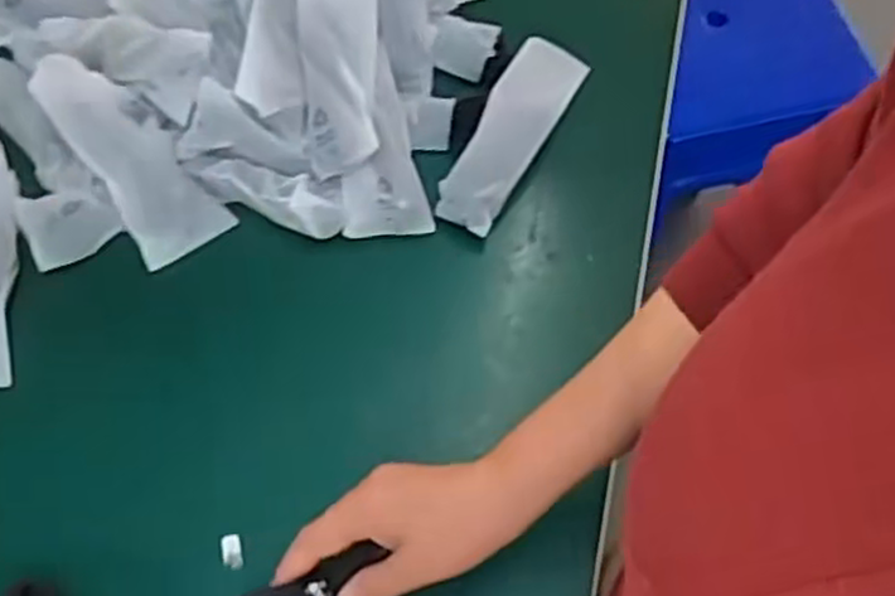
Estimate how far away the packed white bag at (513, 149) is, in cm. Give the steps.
Endpoints: (561, 48), (450, 222)
Real size ≈ 14.6 cm
Size in the image = sqrt((561 - 450)^2 + (222 - 48)^2) = 206 px
Focal length ≈ 900 px
Distance = focal length * real size / size in the image = 900 * 14.6 / 206 = 63.8 cm
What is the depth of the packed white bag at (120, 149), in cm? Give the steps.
Endpoints: (61, 54), (192, 251)
Real size ≈ 16.0 cm
Size in the image = sqrt((192 - 61)^2 + (251 - 54)^2) = 237 px
Distance = focal length * real size / size in the image = 900 * 16.0 / 237 = 60.8 cm
